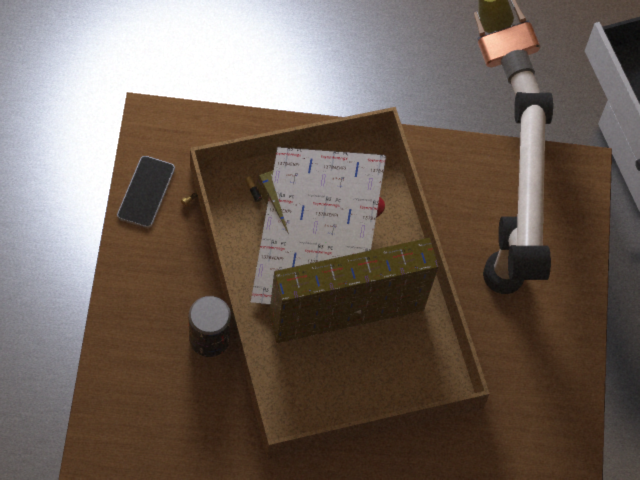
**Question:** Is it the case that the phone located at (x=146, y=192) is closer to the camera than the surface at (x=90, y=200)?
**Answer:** Yes.

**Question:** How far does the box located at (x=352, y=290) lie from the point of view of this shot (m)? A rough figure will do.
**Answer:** Around 3.0m.

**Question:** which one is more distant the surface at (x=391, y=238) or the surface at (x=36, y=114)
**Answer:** It's the surface at (x=36, y=114).

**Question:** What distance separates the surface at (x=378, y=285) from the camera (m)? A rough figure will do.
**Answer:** Close to 3.0m.

